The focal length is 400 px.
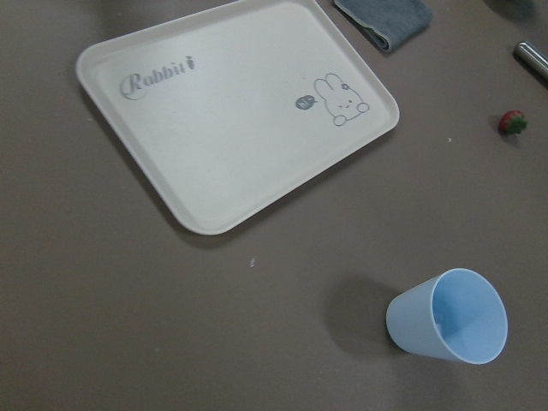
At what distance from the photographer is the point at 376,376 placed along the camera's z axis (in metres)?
0.369

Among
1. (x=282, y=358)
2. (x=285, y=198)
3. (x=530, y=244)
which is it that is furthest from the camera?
(x=530, y=244)

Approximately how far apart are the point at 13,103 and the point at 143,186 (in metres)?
0.135

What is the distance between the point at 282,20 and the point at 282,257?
298mm

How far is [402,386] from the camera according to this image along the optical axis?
37.3cm

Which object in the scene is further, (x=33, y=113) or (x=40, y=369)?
(x=33, y=113)

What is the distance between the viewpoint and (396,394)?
368 millimetres

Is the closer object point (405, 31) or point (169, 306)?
point (169, 306)

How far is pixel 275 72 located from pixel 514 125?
13.00 inches

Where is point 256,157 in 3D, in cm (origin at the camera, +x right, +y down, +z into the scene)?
(-1.8, -5.2, 40.9)

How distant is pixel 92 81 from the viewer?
378 mm

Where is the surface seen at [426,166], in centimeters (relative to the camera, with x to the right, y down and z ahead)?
(18.4, -5.0, 48.1)

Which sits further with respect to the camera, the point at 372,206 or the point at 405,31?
the point at 405,31

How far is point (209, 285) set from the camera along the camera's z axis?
1.146 ft

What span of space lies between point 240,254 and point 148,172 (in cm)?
11.1

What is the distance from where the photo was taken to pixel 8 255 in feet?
1.015

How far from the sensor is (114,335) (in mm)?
313

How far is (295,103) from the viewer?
1.479ft

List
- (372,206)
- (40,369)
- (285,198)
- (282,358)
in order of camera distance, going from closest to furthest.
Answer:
(40,369) → (282,358) → (285,198) → (372,206)

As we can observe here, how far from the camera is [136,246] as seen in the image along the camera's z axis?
34.2cm

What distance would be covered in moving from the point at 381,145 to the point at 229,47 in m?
0.208

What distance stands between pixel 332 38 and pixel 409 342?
1.211ft

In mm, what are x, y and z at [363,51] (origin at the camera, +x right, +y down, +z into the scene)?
(116, -203, 519)
